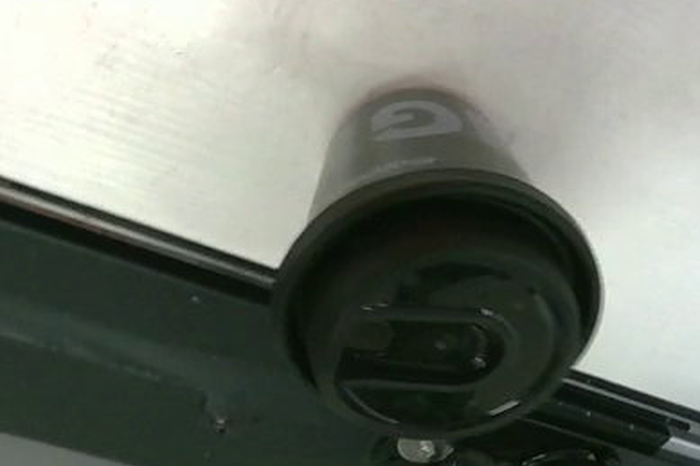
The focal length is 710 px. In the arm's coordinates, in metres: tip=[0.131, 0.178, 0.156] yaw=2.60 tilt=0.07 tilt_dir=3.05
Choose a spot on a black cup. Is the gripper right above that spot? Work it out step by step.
Black cup: pixel (441, 267)
Spot straight below the gripper: (320, 19)
Gap right in the image: about 0.023 m
Gap up in the image: about 0.008 m, ignoring height (the point only appears below the landing spot because of the viewpoint)
Image right, in the arm's axes = (cos(yaw), sin(yaw)) = (cos(2.60), sin(2.60)) = (-0.857, 0.516)
Image up, in the arm's axes = (-sin(yaw), cos(yaw)) = (-0.516, -0.857)
Move = gap right * image right + gap up * image up = 0.023 * (-0.857, 0.516) + 0.008 * (-0.516, -0.857) = (-0.024, 0.005) m
Goal = tip + move = (0.131, 0.178) + (-0.024, 0.005) = (0.107, 0.183) m
Length of the move = sqrt((-0.024)^2 + 0.005^2) = 0.025 m
Lined up (within 0.02 m)? 0.025 >= 0.02, so no
